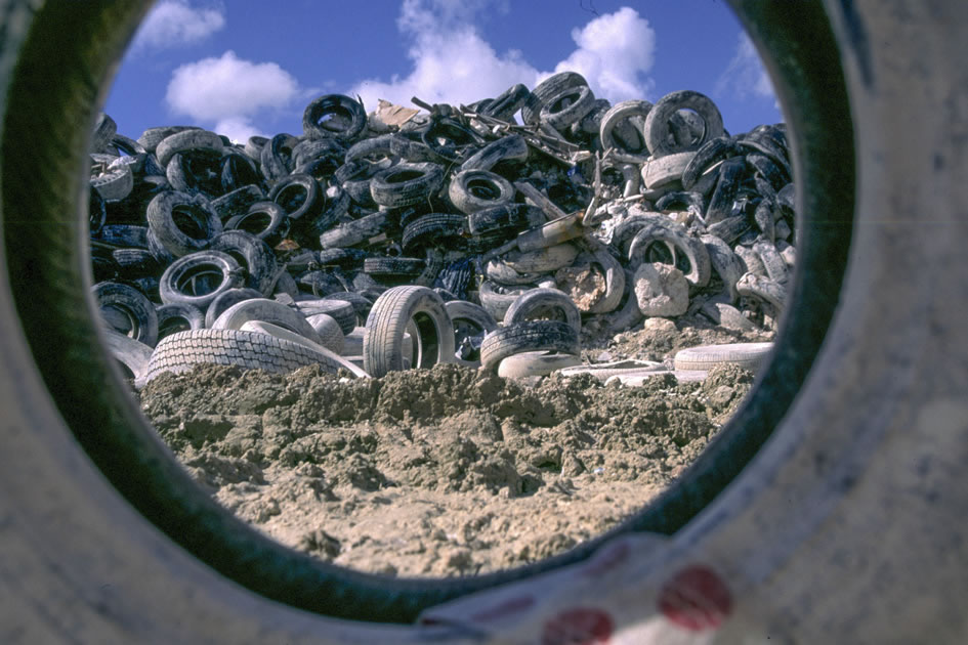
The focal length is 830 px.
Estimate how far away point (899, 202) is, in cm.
116.5
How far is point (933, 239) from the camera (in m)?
1.16
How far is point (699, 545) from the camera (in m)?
1.18
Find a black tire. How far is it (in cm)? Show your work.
Position in the image: (233, 352)
Edge pixels: (155, 352), (339, 364)
Apparent size = sqrt((339 - 155)**2 + (364 - 352)**2) = 184 px
Real size ~ 85.9 cm
Distance from the camera = focal length * real size / apparent size = 830 * 85.9 / 184 = 387.5 cm
